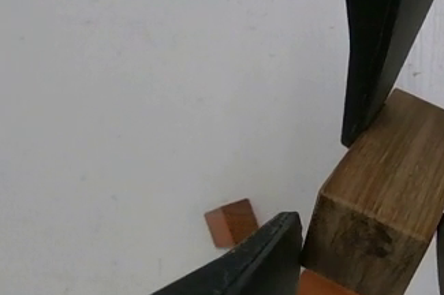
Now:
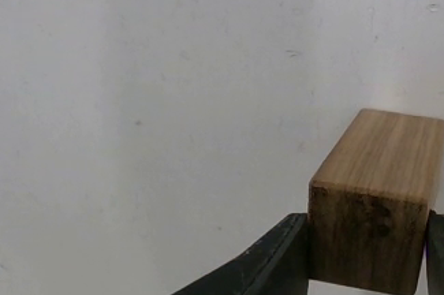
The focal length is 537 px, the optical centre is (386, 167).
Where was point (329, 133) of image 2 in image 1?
[290, 91]
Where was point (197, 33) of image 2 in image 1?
[231, 50]
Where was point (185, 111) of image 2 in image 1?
[223, 89]
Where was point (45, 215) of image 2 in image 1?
[144, 158]
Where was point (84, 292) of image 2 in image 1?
[157, 207]
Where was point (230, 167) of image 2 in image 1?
[243, 115]
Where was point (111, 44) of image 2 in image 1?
[191, 60]
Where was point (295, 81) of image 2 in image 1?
[275, 67]
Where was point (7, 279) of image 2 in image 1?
[114, 205]
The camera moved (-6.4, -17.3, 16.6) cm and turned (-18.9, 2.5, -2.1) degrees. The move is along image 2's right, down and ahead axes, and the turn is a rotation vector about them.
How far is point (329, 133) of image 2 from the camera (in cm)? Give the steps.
Same point in image 1: (290, 91)
Lens distortion: small
Without the rotation = (290, 91) rotated by (18.9, -2.5, 2.1) degrees = (260, -112)
Disparity in y = -112 − 133 = -245 px
Pixels from centre = -112 − 167 = -279 px
Depth = (focal length × move down − pixels from centre × move ahead) / disparity = (537 × (-17.3) − (-279) × 16.6) / (-245) = (-9290.1 − (-4631.4)) / (-245) = -4658.7 / (-245) = 19.0 cm
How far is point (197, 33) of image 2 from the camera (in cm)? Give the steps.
Same point in image 1: (231, 50)
Lens distortion: small
Without the rotation = (231, 50) rotated by (18.9, -2.5, 2.1) degrees = (189, -169)
Disparity in y = -169 − 33 = -202 px
Pixels from centre = -169 − 167 = -336 px
Depth = (focal length × move down − pixels from centre × move ahead) / disparity = (537 × (-17.3) − (-336) × 16.6) / (-202) = (-9290.1 − (-5577.6)) / (-202) = -3712.5 / (-202) = 18.4 cm
